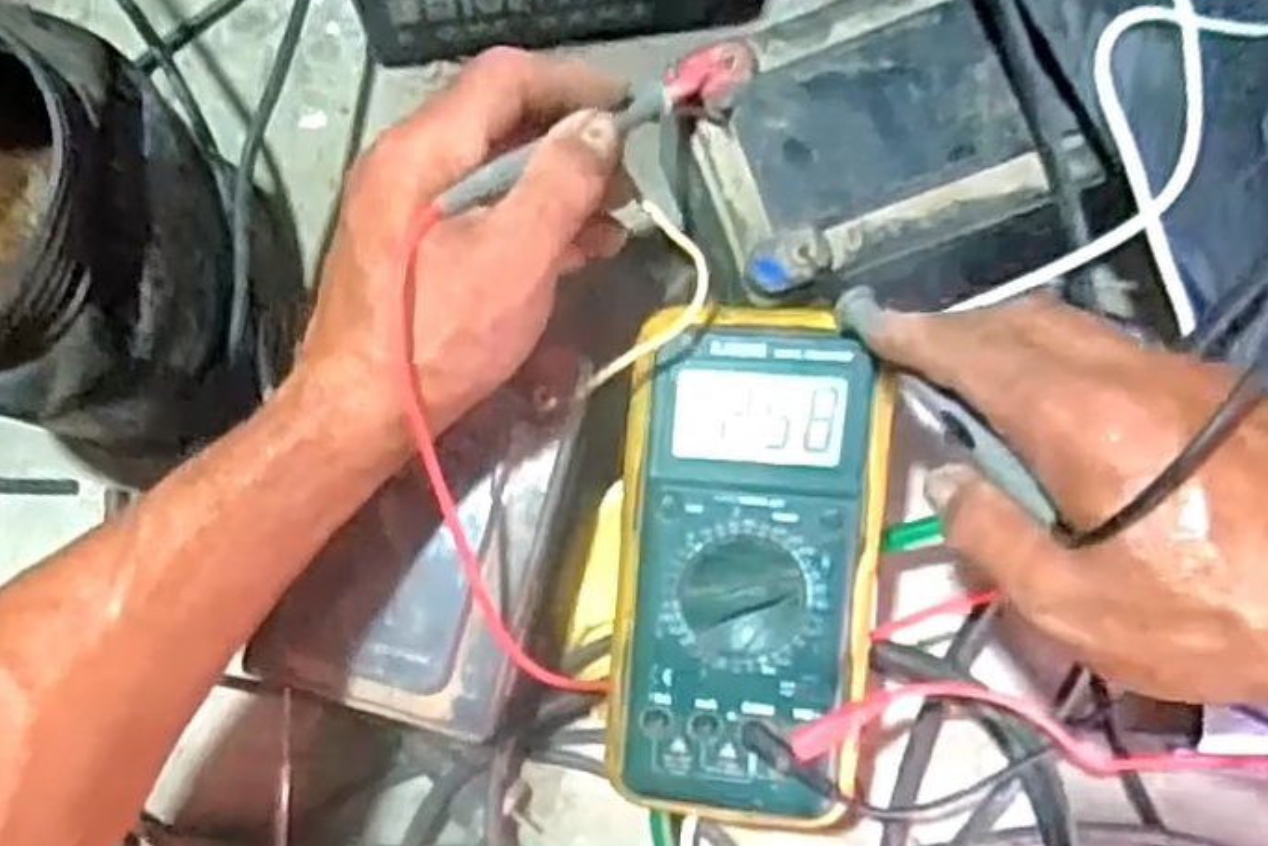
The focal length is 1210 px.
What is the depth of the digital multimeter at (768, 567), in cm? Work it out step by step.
Endpoints: (775, 309), (726, 824)
Actual size ≈ 19.0 cm
Size in the image = sqrt((775 - 726)^2 + (824 - 309)^2) = 517 px
Depth = focal length * actual size / size in the image = 1210 * 19.0 / 517 = 44.5 cm
